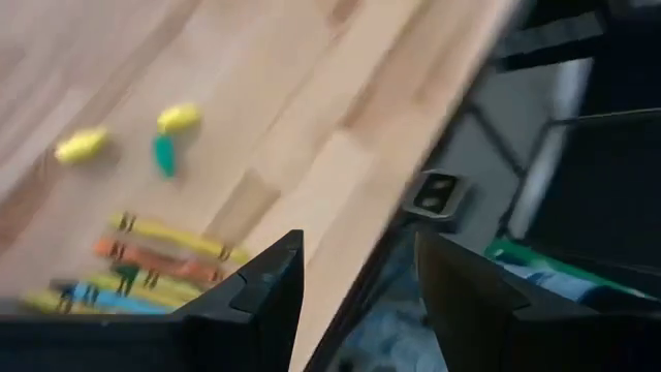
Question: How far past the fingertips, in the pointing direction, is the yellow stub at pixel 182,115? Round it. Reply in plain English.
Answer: About 11 cm, forward only.

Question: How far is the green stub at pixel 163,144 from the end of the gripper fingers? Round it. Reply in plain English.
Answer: That's about 15 cm.

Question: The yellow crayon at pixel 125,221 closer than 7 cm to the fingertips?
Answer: no

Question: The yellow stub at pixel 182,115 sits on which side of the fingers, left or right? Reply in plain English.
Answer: Confirmed: left.

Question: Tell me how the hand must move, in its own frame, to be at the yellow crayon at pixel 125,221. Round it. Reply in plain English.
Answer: Move the gripper 13 cm to the left, 3 cm down and 8 cm forward.

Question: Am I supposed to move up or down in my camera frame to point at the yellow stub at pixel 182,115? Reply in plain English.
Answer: Up, as the camera sees it.

